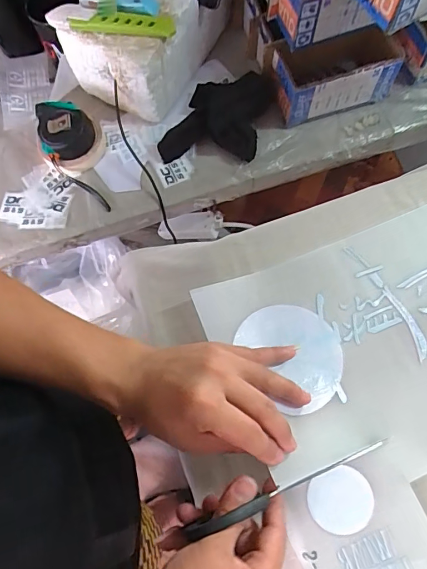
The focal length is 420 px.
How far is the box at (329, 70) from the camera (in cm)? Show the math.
Endpoints: (277, 87), (403, 60)
Real size ≈ 17.8 cm
Apparent size = √((403 − 277)² + (87 − 60)²) = 129 px
Depth = focal length × real size ÷ apparent size = 420 × 17.8 ÷ 129 = 58.0 cm
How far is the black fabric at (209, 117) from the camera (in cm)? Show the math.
Endpoints: (163, 162), (273, 81)
Real size ≈ 19.3 cm
Apparent size = √((273 − 163)² + (162 − 81)²) = 137 px
Depth = focal length × real size ÷ apparent size = 420 × 19.3 ÷ 137 = 59.2 cm
